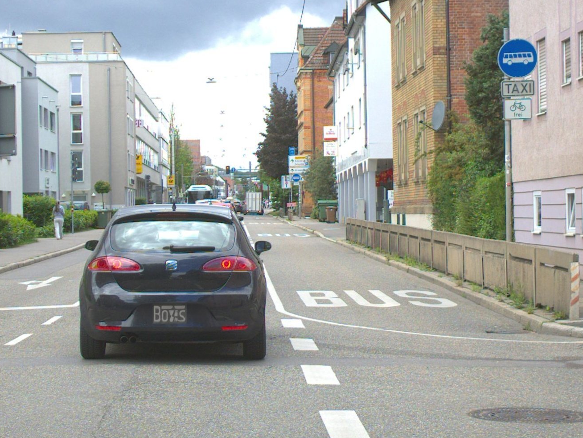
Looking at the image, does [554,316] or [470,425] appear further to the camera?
[554,316]

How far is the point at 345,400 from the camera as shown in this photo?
11.6m

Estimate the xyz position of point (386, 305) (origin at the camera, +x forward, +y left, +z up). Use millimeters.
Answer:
(22716, -1407, -1266)

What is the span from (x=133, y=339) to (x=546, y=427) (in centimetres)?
417

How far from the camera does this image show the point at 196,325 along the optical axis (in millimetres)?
13201

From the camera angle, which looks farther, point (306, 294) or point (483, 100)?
point (483, 100)

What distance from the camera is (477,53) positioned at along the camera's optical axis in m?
43.2

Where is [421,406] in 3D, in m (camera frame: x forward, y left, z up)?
(11.22, -0.95, -1.36)

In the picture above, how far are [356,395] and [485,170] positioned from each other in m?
26.1

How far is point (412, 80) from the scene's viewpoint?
5247 centimetres

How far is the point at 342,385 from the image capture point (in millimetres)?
12570

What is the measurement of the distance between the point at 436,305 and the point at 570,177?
561 centimetres

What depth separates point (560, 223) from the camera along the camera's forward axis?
28.0 metres

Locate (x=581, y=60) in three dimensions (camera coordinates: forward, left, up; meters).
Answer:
(26.35, -4.98, 2.70)

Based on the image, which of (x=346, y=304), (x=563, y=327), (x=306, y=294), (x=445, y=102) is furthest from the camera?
(x=445, y=102)

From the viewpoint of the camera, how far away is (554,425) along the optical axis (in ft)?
33.9

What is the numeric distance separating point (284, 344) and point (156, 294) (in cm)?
321

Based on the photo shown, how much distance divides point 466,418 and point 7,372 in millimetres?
4599

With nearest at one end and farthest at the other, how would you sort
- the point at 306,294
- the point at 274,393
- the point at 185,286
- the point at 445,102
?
the point at 274,393
the point at 185,286
the point at 306,294
the point at 445,102

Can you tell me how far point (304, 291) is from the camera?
26.2 metres

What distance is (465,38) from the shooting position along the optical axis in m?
43.1

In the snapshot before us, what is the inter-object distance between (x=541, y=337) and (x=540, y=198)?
39.1ft

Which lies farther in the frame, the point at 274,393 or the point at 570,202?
the point at 570,202
